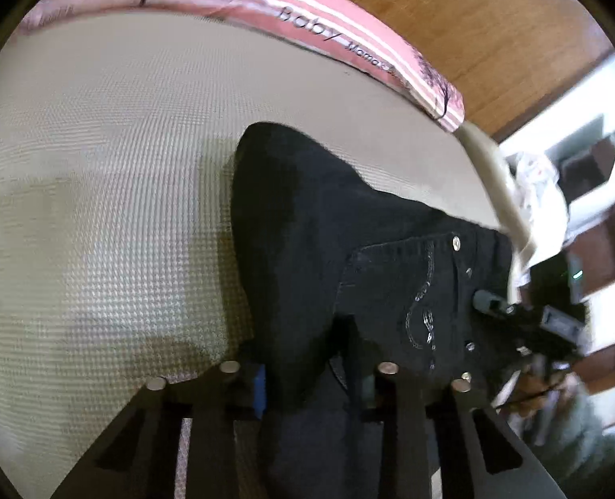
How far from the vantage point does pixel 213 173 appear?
0.469 feet

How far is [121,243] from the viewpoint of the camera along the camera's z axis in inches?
4.00

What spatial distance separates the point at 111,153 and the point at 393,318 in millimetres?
209

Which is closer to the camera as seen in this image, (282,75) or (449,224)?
(449,224)

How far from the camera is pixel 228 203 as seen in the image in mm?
142

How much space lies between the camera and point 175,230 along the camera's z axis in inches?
4.71

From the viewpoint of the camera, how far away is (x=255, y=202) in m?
0.115

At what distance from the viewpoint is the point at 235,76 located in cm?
18.4

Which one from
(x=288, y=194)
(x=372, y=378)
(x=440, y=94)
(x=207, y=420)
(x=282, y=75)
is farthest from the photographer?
(x=440, y=94)

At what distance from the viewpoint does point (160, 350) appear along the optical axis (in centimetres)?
9.7

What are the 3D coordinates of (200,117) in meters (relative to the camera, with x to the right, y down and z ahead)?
(-0.078, -0.097, 0.150)

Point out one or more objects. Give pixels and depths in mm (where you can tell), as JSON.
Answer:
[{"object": "white cloth", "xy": [536, 185]}, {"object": "beige textured mattress", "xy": [105, 225], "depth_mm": 99}]

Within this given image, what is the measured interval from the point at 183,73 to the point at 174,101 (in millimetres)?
43

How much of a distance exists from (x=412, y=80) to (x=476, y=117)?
0.424 m

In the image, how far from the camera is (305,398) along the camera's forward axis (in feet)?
0.335

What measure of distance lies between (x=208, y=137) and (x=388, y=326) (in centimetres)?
17.5

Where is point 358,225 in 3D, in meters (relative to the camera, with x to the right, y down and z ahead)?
(0.030, -0.014, 0.144)
